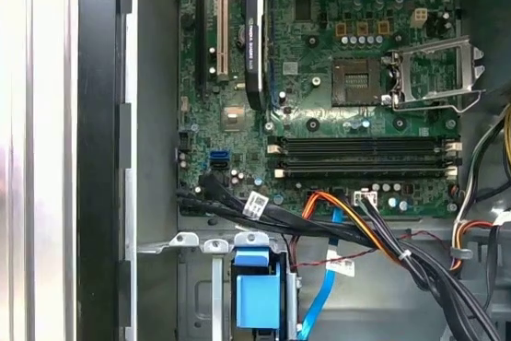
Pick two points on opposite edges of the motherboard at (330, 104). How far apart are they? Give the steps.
Actual size ≈ 22.6 cm
Edges: (180, 104), (443, 104)
Apparent size = 443 - 180 = 263 px
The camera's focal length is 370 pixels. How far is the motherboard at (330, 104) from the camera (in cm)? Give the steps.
Distance from the camera = focal length * actual size / apparent size = 370 * 22.6 / 263 = 31.8 cm
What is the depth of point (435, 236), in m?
0.317
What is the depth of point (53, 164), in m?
0.357
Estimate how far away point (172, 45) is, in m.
0.314
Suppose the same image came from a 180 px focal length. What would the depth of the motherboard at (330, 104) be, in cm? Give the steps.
Distance from the camera = focal length * actual size / apparent size = 180 * 22.6 / 263 = 15.5 cm
